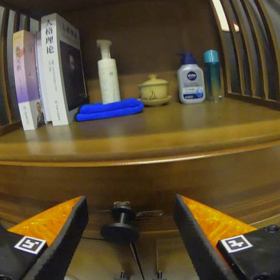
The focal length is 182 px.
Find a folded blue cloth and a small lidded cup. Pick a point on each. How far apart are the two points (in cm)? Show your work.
Folded blue cloth: pixel (110, 109), depth: about 35.8 cm
Small lidded cup: pixel (154, 90), depth: about 40.3 cm
Difference across the image: about 11.0 cm
Depth difference = 40.3 - 35.8 = 4.5 cm
Straight-line distance = sqrt(difference across the image^2 + depth difference^2) = sqrt(11.0^2 + 4.5^2) = 11.9 cm
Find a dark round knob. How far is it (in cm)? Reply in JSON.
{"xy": [121, 229], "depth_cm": 14.4}
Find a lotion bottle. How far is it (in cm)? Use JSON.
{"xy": [190, 81], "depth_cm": 39.4}
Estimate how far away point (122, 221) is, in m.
0.154
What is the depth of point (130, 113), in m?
0.359
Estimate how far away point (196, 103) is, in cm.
41.2
